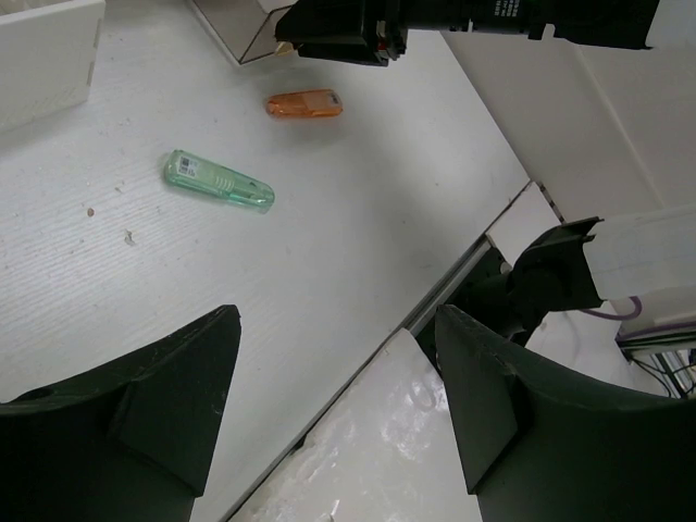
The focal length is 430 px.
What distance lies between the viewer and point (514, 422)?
0.078m

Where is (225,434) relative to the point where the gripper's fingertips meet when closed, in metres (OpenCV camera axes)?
(-0.077, 0.094, 0.131)

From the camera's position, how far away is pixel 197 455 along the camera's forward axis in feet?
0.360

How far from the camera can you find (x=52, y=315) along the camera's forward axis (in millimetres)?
244

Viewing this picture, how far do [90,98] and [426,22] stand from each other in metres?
0.260

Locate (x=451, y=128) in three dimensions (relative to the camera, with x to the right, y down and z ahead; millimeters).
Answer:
(135, -185, 567)

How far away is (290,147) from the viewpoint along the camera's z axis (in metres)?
0.390

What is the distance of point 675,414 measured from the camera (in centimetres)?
4.2

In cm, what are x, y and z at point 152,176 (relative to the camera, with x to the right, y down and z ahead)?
(-14.3, -6.5, 30.5)

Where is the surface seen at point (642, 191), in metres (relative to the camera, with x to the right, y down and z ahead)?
(0.410, -0.106, 0.593)

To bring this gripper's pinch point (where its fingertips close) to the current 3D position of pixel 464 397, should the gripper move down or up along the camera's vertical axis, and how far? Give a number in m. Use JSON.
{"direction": "down", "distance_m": 0.018}

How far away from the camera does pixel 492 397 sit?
9.1cm

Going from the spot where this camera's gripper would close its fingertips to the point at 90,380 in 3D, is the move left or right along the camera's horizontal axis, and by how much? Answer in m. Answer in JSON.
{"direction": "left", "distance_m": 0.045}

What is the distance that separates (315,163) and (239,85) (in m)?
0.095

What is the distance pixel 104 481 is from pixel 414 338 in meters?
0.353

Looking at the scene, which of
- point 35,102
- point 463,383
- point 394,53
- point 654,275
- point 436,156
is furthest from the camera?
point 436,156

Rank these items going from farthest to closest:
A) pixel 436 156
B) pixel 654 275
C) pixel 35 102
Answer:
pixel 436 156, pixel 654 275, pixel 35 102

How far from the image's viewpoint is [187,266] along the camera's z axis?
0.984ft

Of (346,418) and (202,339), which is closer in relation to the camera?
(202,339)

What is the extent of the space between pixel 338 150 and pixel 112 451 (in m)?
0.385

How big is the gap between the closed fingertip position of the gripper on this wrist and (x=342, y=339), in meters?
0.214

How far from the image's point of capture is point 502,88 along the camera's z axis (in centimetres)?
63.1

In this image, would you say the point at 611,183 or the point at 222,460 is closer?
the point at 222,460

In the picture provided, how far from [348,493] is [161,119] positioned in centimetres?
31.6

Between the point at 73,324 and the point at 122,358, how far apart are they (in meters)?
0.189

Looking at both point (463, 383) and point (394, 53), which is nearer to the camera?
point (463, 383)

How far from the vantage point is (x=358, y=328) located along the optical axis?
372 millimetres
